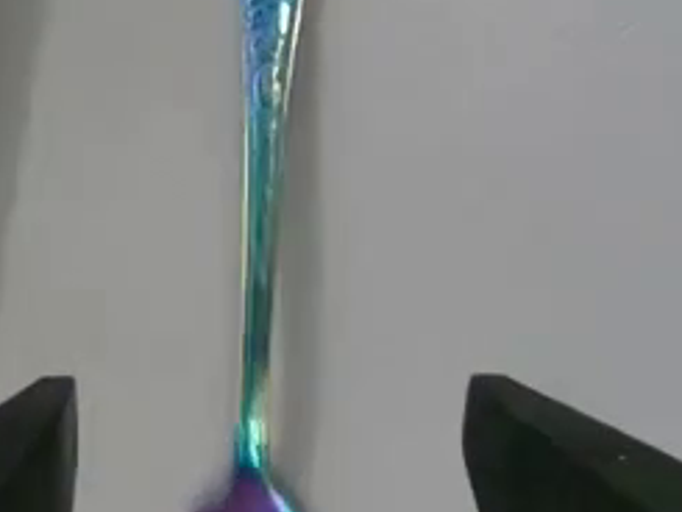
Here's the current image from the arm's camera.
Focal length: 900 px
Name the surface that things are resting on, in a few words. A plain, pale grey flat surface
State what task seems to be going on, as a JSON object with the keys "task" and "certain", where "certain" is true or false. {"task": "picking up or putting down an iridescent metal utensil", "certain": false}
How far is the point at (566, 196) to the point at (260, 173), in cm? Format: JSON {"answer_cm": 5.0}
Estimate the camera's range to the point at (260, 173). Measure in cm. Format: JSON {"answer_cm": 14.9}
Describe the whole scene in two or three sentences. A shiny utensil with an iridescent blue, green and purple finish lies on a plain pale grey surface, with its patterned handle running out of the top of the view and its head cut off at the bottom. Two dark gripper fingers reach in from the lower left and lower right corners, one on each side of it.
